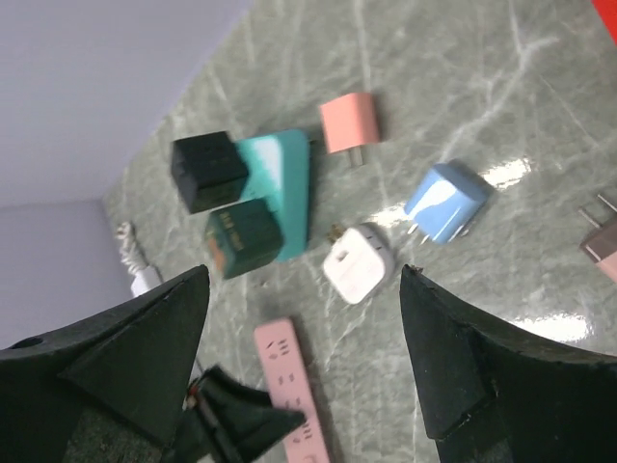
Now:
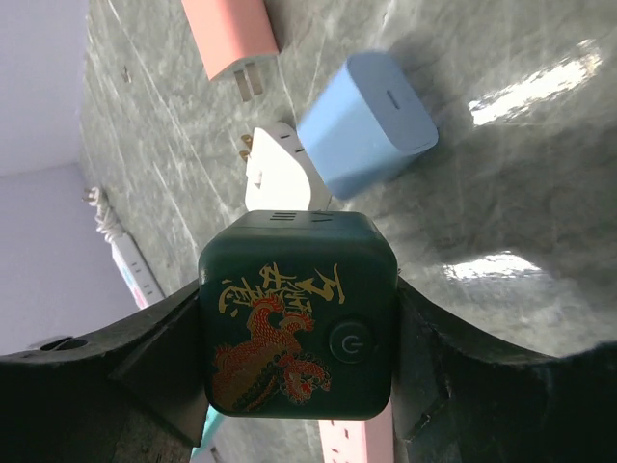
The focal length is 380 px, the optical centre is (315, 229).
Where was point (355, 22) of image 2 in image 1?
[436, 135]
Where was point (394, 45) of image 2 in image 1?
[459, 150]
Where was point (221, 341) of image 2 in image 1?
moved
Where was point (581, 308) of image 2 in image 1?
[555, 288]
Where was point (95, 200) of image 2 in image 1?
[125, 234]
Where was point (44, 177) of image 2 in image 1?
[67, 209]
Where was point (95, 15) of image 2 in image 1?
[196, 92]
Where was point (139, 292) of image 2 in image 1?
hidden
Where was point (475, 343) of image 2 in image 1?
on the gripper
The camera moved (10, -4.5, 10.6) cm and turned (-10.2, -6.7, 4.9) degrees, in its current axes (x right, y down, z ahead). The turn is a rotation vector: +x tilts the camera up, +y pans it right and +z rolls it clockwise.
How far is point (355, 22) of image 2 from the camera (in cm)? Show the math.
In image 1: (436, 135)
Lens distortion: small
With the camera's turn undone = (436, 135) rotated by (10.2, 6.7, -4.9) degrees = (485, 39)
Parallax in x = 485 - 355 = 130 px
Pixels from centre = 485 - 315 = 170 px
Depth = (focal length * move right - pixels from centre * move ahead) / parallax = (380 * 10 - 170 * 10.6) / 130 = (3800 - 1802) / 130 = 1998 / 130 = 15.4 cm
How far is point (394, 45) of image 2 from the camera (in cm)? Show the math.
In image 1: (459, 150)
Lens distortion: small
With the camera's turn undone = (459, 150) rotated by (10.2, 6.7, -4.9) degrees = (512, 53)
Parallax in x = 512 - 394 = 118 px
Pixels from centre = 512 - 315 = 197 px
Depth = (focal length * move right - pixels from centre * move ahead) / parallax = (380 * 10 - 197 * 10.6) / 118 = (3800 - 2088.2) / 118 = 1711.8 / 118 = 14.5 cm
